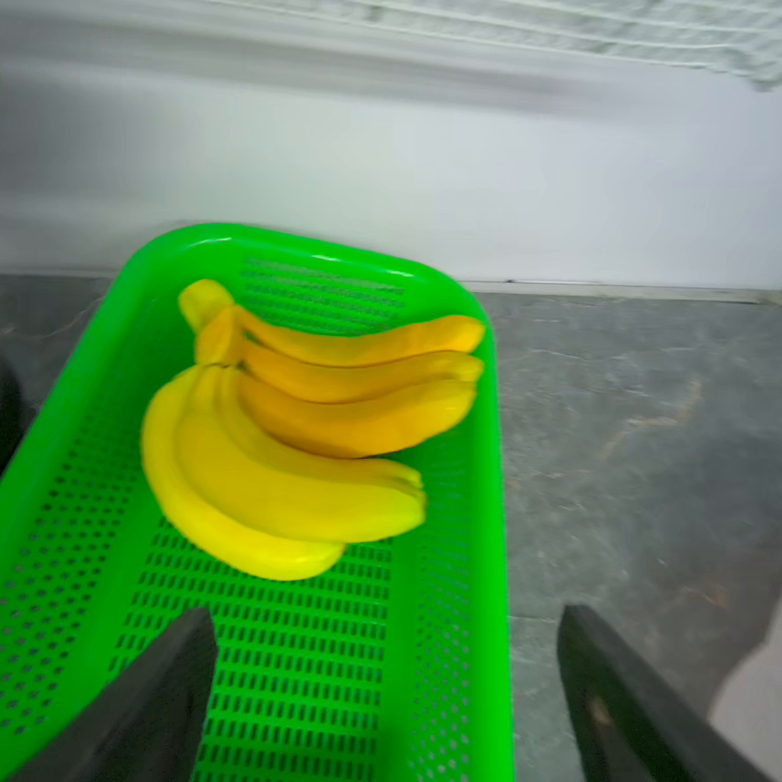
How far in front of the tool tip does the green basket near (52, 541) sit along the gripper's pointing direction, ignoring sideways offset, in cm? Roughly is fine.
12 centimeters
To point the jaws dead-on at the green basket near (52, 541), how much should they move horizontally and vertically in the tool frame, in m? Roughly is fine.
0.18 meters to the left, then 0.09 meters down
